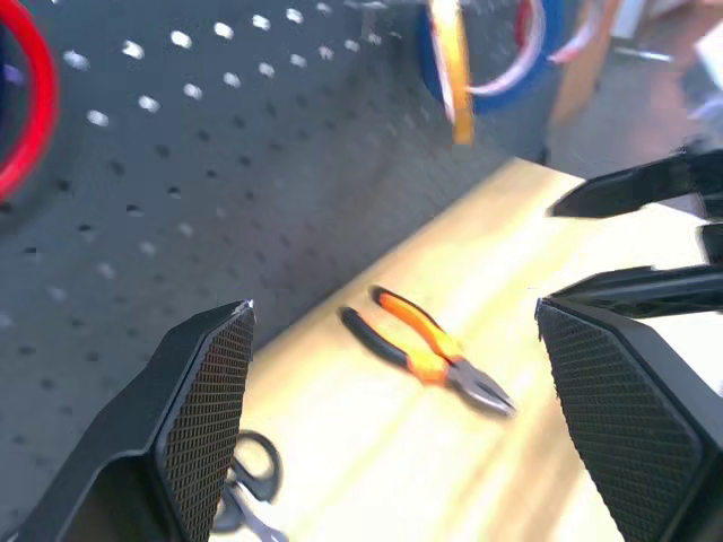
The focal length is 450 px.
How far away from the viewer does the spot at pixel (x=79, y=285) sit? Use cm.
about 21.9cm
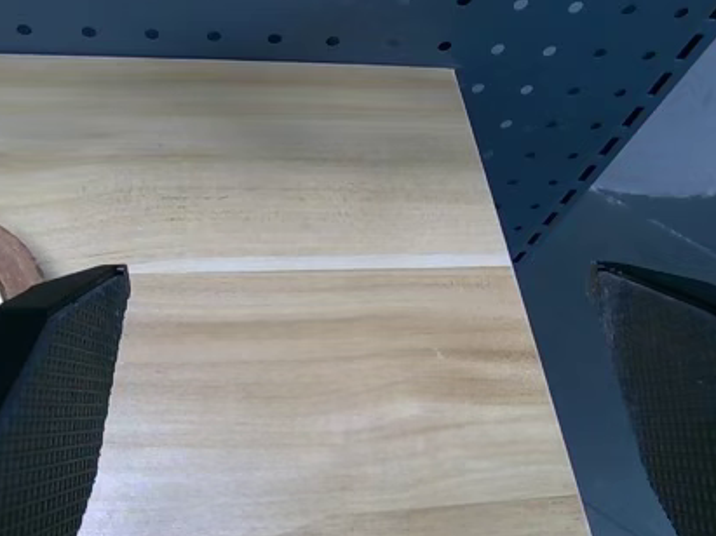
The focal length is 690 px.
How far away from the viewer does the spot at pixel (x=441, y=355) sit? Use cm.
about 22.6cm
